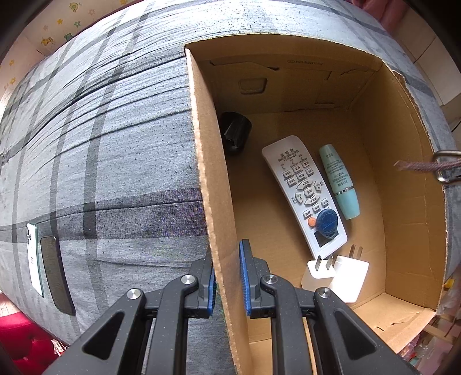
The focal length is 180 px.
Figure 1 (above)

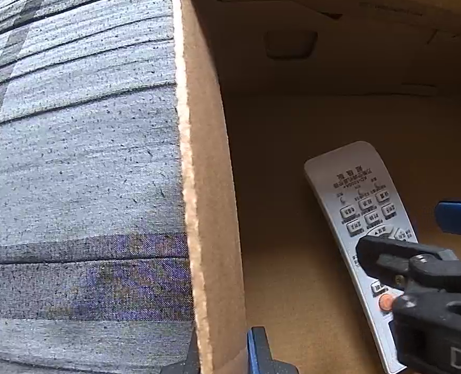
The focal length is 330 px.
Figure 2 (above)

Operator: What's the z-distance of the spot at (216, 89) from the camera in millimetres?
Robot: 131 millimetres.
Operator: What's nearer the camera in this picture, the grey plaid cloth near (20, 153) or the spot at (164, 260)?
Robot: The spot at (164, 260).
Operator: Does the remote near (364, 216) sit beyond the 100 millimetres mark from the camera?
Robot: Yes.
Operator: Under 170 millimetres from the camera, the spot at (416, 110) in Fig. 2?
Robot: No.
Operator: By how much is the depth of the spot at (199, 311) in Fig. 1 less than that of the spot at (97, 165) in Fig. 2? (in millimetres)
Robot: 144 millimetres.
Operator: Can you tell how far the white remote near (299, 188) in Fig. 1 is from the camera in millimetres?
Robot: 163 millimetres.
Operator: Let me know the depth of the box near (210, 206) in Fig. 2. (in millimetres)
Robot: 92 millimetres.
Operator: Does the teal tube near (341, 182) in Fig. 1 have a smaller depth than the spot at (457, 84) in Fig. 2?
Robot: Yes.
